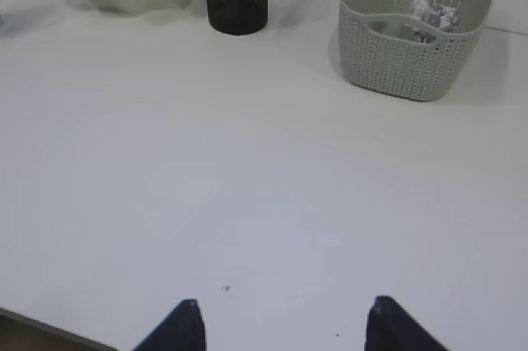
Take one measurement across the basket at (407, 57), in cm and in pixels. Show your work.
Physical span ≈ 14.1 cm
Edge pixels: (339, 50), (472, 50)
Apparent span = 472 − 339 = 133 px
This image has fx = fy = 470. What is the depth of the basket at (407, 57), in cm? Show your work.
Depth = focal length × physical span ÷ apparent span = 470 × 14.1 ÷ 133 = 49.8 cm
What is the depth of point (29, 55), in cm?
57.2
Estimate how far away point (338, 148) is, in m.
0.487
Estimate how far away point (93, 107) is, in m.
0.515
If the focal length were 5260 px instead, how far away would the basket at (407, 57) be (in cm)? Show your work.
Depth = focal length × physical span ÷ apparent span = 5260 × 14.1 ÷ 133 = 557.6 cm
